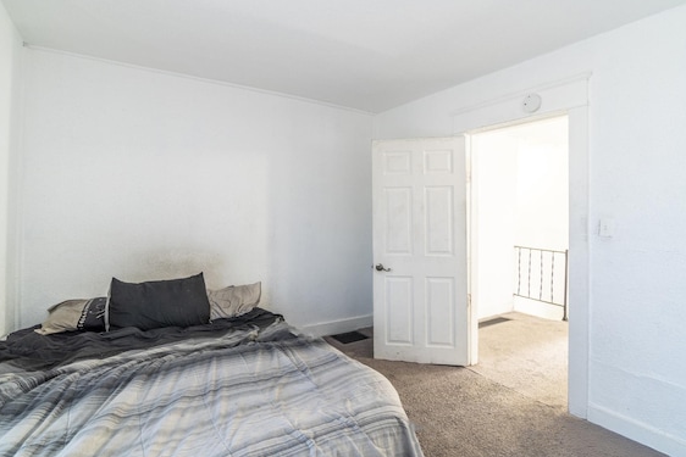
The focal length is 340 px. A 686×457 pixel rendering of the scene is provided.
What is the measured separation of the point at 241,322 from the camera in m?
2.48

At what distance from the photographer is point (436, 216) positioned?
3095 millimetres

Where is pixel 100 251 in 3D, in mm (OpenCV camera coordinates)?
(-1855, 176, 2734)

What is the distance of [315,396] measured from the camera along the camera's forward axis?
1420 millimetres

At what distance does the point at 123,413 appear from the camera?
129 centimetres

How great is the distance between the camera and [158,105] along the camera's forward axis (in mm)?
2905

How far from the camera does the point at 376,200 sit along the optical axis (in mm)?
3264

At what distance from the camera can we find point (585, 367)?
7.32 ft

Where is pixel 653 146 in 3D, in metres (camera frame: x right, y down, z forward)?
(1.79, -0.47, 1.90)

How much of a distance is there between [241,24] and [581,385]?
3.19 m

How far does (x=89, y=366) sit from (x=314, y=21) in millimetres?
2174

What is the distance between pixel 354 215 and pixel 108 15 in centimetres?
268

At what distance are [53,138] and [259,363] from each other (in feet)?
7.59

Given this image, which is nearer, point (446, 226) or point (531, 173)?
point (446, 226)

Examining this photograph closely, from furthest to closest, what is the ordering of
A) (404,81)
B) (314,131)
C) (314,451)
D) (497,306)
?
(497,306) → (314,131) → (404,81) → (314,451)

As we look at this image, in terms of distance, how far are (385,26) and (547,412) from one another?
9.05 ft

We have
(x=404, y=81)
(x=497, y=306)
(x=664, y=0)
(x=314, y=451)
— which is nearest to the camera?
(x=314, y=451)

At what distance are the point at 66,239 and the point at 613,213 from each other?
3.77 metres

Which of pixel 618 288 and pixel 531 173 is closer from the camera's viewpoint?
pixel 618 288

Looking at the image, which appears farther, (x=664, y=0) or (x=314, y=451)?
(x=664, y=0)

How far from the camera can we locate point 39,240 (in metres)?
2.56

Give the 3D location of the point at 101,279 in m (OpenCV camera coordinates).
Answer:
(-1.85, 0.39, 2.74)

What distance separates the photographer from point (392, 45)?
92.6 inches
